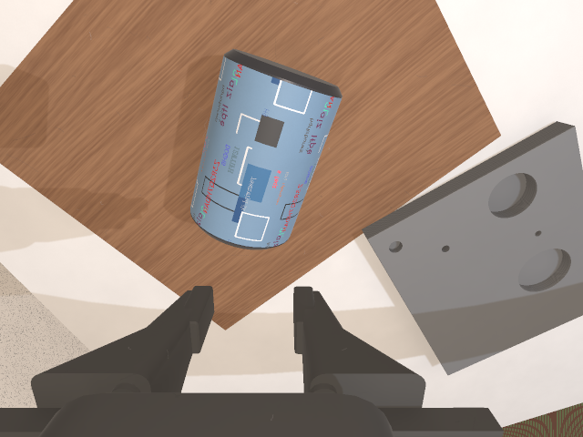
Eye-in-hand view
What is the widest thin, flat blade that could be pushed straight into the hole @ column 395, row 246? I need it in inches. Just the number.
0.5
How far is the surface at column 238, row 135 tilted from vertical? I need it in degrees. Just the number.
60
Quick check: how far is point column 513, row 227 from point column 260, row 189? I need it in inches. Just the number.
9.2
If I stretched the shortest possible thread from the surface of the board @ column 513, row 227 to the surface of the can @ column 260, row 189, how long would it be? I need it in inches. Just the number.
2.9
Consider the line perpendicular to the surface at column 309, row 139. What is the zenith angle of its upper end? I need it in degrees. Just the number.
35
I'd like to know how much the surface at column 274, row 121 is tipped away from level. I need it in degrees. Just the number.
2
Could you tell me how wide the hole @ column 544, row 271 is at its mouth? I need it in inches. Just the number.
2.0
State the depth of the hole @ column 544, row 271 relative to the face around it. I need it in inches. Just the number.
0.4
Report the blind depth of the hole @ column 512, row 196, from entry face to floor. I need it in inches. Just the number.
0.5
